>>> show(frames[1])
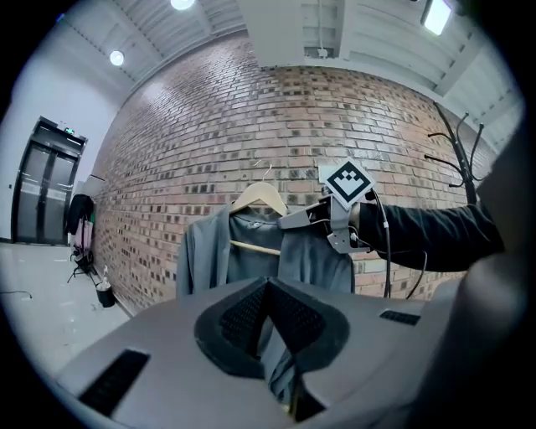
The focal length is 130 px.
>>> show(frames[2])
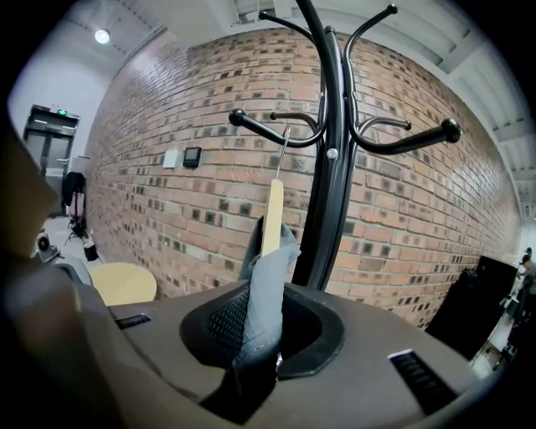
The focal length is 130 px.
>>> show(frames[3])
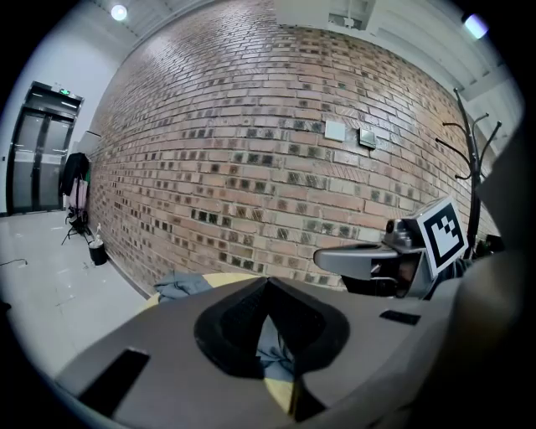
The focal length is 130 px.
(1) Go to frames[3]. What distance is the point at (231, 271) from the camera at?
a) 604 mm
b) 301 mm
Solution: a
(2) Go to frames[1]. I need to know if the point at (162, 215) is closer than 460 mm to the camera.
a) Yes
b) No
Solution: b
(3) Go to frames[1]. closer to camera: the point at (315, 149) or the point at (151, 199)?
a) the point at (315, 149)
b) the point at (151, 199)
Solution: a
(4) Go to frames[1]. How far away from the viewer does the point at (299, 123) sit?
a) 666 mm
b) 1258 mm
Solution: a
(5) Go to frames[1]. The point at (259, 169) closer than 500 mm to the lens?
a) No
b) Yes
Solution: a
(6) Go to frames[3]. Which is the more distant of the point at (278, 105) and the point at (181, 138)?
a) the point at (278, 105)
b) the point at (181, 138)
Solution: b
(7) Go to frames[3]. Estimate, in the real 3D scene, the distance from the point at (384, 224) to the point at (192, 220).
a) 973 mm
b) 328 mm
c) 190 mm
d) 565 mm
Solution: a
